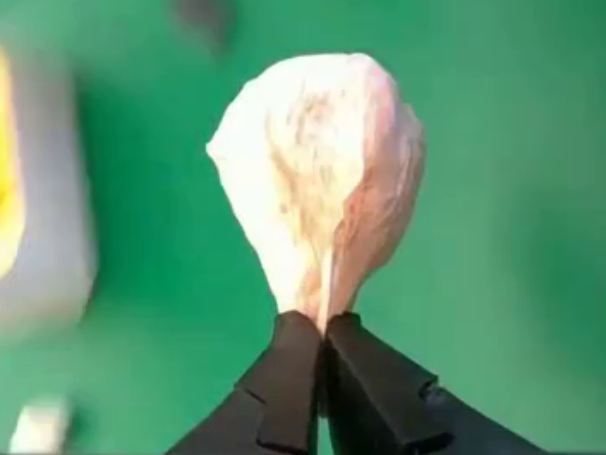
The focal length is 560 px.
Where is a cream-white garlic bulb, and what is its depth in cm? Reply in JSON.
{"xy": [320, 162], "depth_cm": 10.6}
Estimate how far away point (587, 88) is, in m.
0.220
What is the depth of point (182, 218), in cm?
33.5
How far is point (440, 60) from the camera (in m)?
0.253
